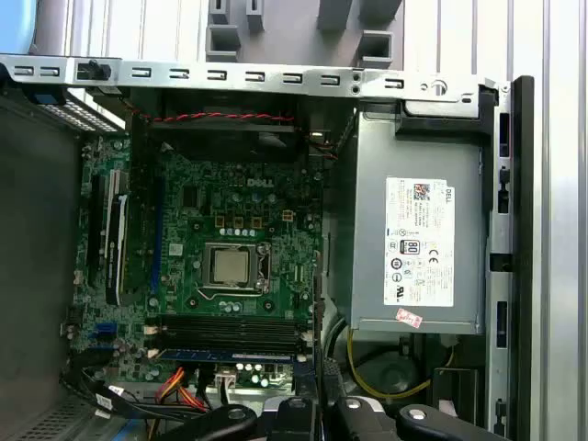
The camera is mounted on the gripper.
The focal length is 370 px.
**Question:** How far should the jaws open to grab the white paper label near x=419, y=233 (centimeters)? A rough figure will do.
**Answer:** 4

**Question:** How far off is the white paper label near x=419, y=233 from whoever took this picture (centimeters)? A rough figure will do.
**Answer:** 22

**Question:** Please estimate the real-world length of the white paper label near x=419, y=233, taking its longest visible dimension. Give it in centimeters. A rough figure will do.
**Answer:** 8

